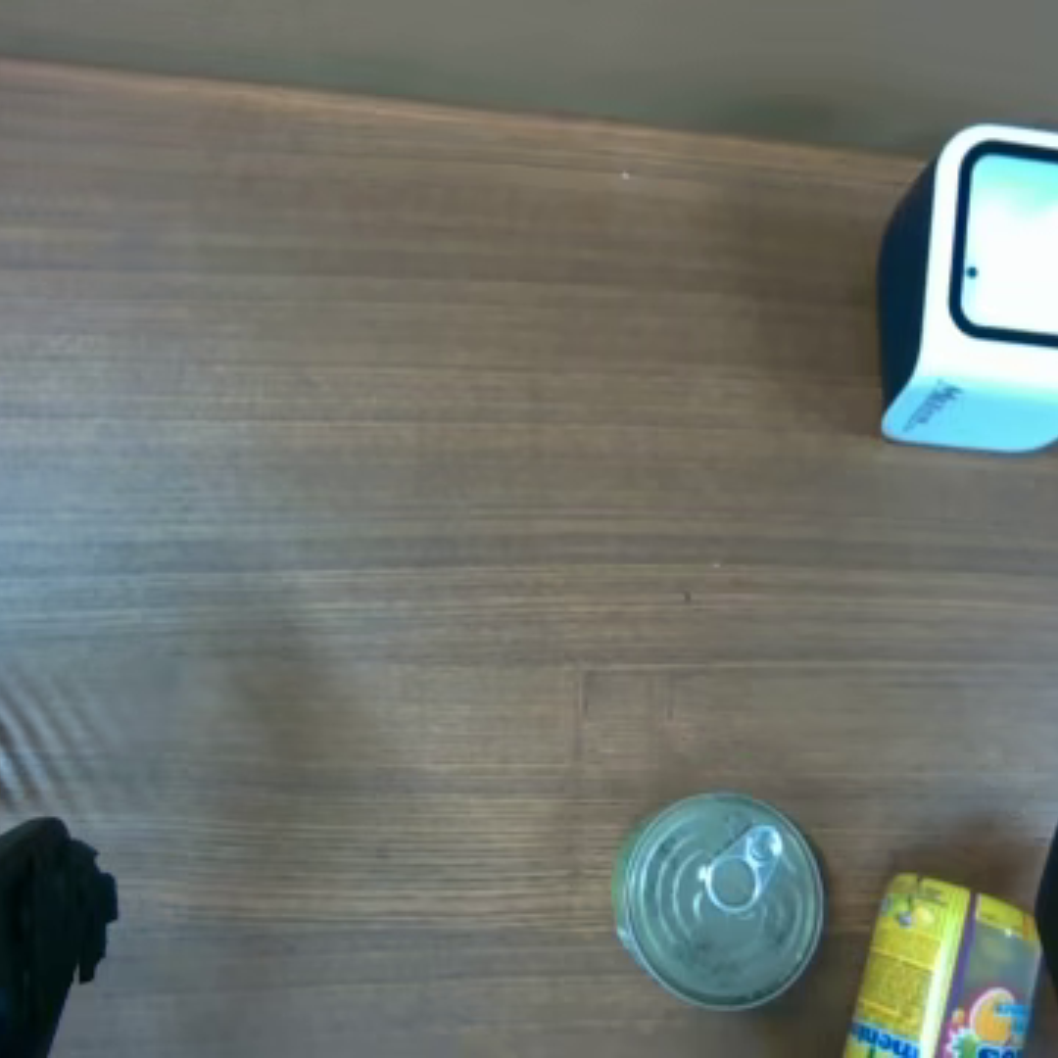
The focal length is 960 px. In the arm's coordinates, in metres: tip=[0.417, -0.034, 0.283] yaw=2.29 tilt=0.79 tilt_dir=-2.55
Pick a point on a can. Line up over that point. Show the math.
Can: at (718, 886)
Spot straight below the gripper: (468, 858)
Error right in the picture ≈ 0.091 m
Error up in the picture ≈ -0.010 m
Picture right, in the arm's axes = (cos(yaw), sin(yaw)) = (cos(2.29), sin(2.29)) = (-0.659, 0.752)
Picture up, in the arm's axes = (-sin(yaw), cos(yaw)) = (-0.752, -0.659)
Move = error right * picture right + error up * picture up = 0.091 * (-0.659, 0.752) + (-0.010) * (-0.752, -0.659) = (-0.052, 0.075) m
New position = tip + move = (0.417, -0.034) + (-0.052, 0.075) = (0.365, 0.041) m
Length of the move = sqrt((-0.052)^2 + 0.075^2) = 0.091 m
Lined up already (within 0.02 m)? 0.091 >= 0.02, so no
